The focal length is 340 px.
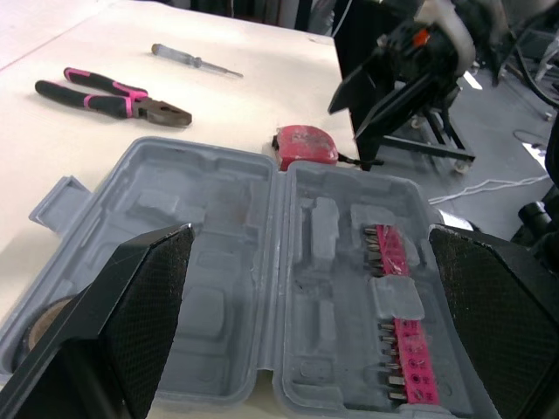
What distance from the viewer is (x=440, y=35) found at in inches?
10.23

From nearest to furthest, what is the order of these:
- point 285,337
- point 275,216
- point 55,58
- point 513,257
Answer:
point 513,257, point 285,337, point 275,216, point 55,58

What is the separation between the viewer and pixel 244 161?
0.281 metres

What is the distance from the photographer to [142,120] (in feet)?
1.098

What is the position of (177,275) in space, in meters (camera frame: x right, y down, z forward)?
(-0.026, 0.017, 0.089)

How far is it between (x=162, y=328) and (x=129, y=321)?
0.051 ft

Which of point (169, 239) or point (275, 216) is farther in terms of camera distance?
point (275, 216)

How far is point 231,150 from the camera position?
11.14 inches

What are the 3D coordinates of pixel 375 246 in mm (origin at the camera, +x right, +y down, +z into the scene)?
(68, 27, 246)

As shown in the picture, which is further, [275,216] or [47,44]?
[47,44]

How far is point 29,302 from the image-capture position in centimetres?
16.9

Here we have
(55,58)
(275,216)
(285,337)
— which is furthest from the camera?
(55,58)

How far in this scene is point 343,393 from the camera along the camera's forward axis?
0.583 ft

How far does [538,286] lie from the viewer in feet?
0.210

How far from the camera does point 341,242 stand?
25.2 cm

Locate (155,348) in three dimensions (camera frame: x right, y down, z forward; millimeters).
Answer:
(-26, 29, 72)

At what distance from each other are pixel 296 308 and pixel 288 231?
2.06 inches

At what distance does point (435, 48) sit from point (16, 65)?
1.359 ft

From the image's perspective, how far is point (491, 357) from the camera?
0.237ft

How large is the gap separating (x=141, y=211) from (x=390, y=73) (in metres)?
0.248

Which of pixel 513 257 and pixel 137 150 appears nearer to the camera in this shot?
pixel 513 257

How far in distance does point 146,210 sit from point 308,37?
0.528m

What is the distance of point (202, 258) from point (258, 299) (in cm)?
5.1
